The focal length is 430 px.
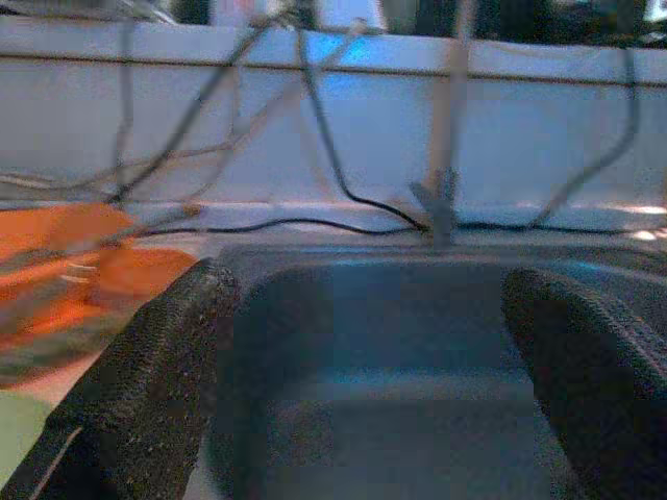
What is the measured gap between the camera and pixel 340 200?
519 mm

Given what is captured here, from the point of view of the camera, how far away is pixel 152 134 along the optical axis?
0.467 meters

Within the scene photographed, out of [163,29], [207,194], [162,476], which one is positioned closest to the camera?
[162,476]

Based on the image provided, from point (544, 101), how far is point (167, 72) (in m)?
0.433

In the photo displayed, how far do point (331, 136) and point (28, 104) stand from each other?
329 millimetres

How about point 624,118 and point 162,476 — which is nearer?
point 162,476

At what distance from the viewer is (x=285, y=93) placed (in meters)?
0.462

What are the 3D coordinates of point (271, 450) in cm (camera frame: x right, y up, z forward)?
(-6.0, -18.8, 39.6)

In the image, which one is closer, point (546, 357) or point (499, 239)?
point (546, 357)

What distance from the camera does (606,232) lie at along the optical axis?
22.24 inches

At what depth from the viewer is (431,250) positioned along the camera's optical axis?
488 mm

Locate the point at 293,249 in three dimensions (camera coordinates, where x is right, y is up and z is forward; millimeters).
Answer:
(-47, 1, 474)

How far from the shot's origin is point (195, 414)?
77 mm

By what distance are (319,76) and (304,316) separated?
260 mm

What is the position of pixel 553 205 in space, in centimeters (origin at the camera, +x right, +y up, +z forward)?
(28.8, 5.9, 55.6)

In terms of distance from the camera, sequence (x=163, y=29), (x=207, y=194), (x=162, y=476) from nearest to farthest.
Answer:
(x=162, y=476) → (x=163, y=29) → (x=207, y=194)

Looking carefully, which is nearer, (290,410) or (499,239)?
(290,410)

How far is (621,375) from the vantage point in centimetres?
6.4

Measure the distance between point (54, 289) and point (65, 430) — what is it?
0.845ft

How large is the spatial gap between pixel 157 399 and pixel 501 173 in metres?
0.542

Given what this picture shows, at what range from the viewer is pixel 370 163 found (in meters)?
0.501

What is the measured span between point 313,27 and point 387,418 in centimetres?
42.2

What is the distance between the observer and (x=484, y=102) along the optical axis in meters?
0.497
